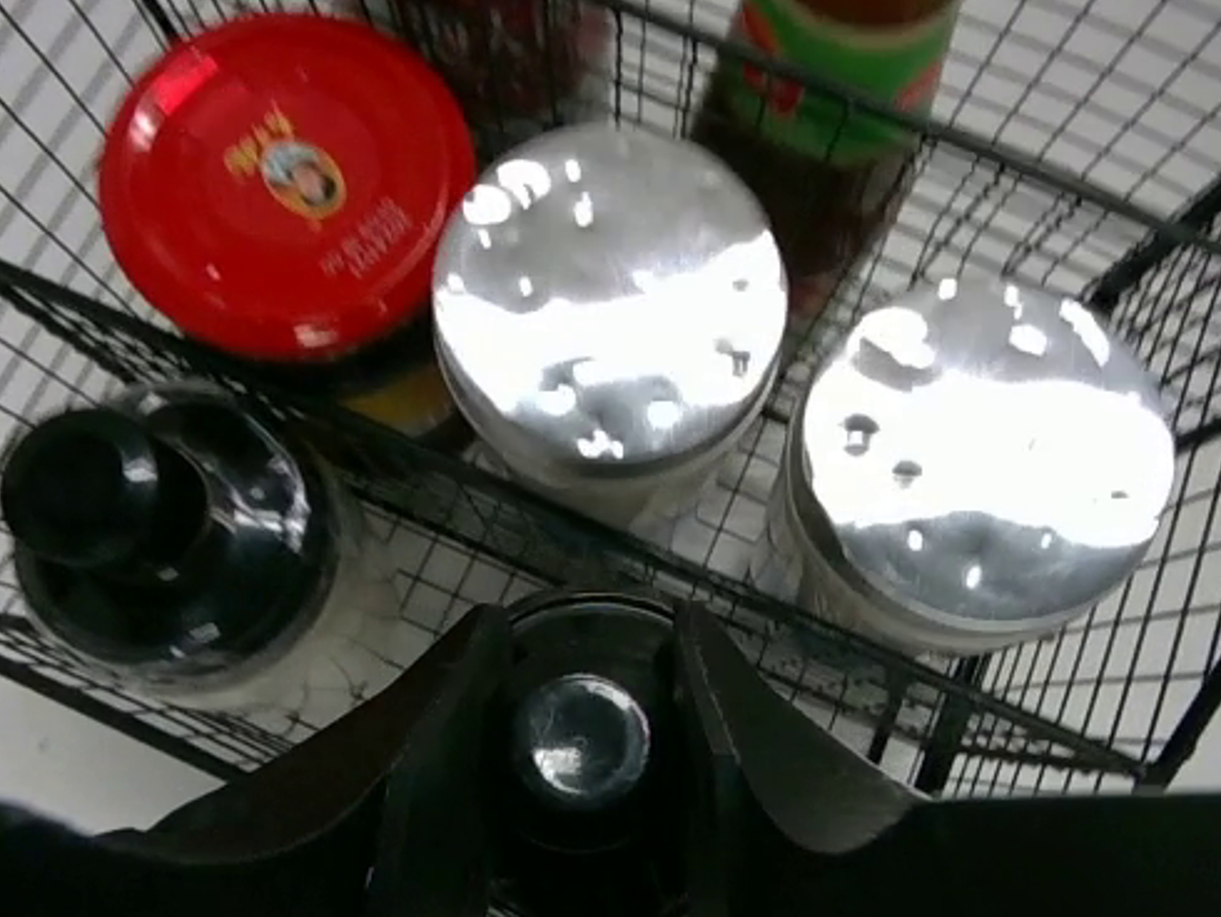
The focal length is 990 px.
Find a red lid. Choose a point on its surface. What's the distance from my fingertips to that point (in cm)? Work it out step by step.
Where the fingertips would meet: pixel (593, 625), depth ≈ 14.9 cm
Red lid: pixel (287, 165), depth ≈ 17.1 cm
Ahead = object depth - fingertip depth = 17.1 - 14.9 = 2.2 cm
Right of the fingertips ≈ -5.4 cm
Down from the fingertips ≈ -7.7 cm
Distance = sqrt(ahead^2 + right^2 + down^2) = sqrt(2.2^2 + (-5.4)^2 + (-7.7)^2) = 9.7 cm
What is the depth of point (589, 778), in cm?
11.4
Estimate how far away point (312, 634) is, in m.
0.195
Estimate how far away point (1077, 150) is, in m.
0.369
